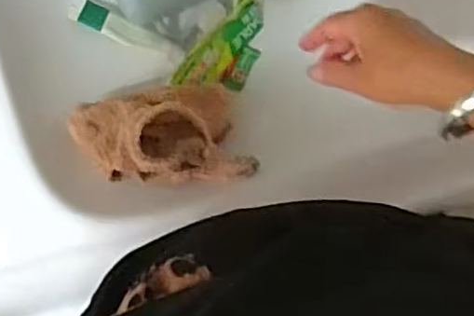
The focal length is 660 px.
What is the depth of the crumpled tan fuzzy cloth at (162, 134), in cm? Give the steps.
Endpoints: (68, 131), (233, 117)
True size ≈ 14.5 cm
Size in pixels = √((233 - 68)² + (131 - 117)²) = 166 px
Distance = focal length × true size / size in pixels = 660 × 14.5 / 166 = 57.7 cm
